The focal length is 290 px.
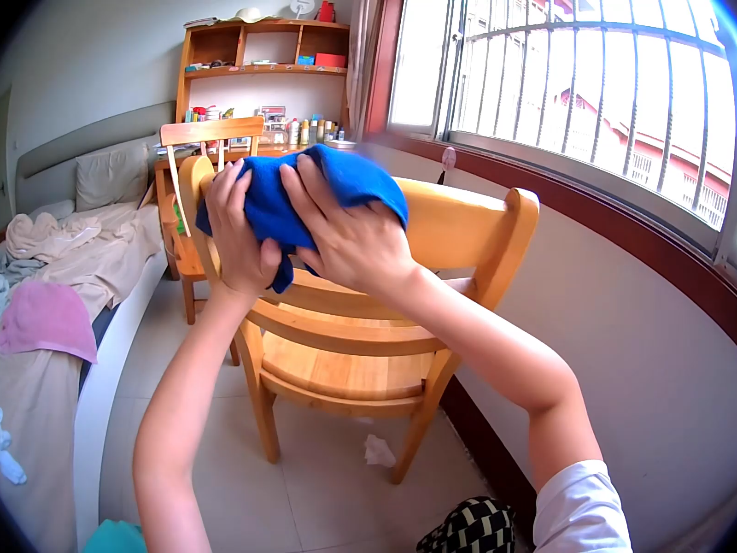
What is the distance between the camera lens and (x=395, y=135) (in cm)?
142.8

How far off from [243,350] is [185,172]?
0.37 meters

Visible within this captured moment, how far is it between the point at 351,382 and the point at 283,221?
42.5 centimetres

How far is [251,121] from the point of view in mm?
1146

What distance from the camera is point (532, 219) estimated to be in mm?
259

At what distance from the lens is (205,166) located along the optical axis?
0.29 metres

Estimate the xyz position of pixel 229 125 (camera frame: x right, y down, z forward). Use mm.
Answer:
(-661, -713, 1096)

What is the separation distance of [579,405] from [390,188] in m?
0.31

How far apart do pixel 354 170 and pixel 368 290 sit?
0.11 m

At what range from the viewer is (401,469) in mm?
654

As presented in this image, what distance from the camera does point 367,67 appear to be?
4.645 ft

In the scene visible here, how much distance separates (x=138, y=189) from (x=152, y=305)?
843 mm

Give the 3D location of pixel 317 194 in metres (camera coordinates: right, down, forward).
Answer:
(-0.042, -0.068, 0.226)

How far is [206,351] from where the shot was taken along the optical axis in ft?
0.82

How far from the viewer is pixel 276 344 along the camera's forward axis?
62.7 cm

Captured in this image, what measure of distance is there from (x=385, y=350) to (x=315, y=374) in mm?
208

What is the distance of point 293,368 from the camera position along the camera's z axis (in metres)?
0.57

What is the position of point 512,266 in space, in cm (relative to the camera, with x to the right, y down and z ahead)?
(16.5, -1.1, 29.7)
